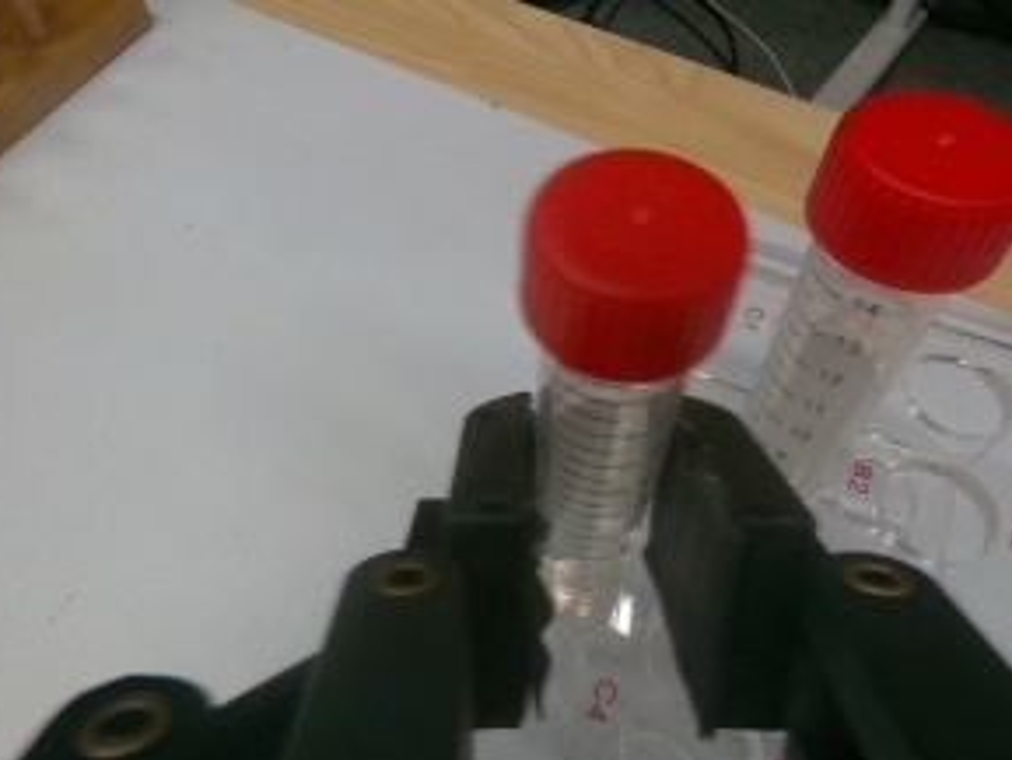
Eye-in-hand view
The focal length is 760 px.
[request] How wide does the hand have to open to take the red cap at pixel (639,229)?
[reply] 1.5 centimeters
